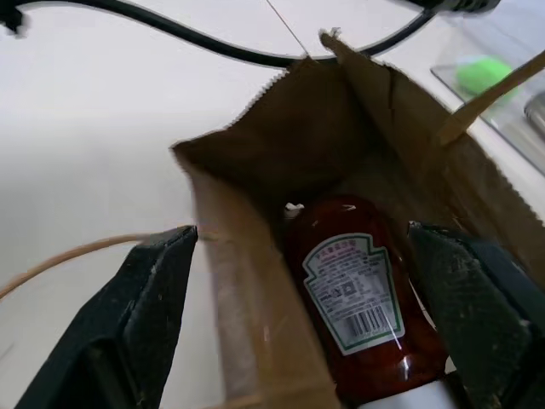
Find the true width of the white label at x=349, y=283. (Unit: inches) 1.6 inches
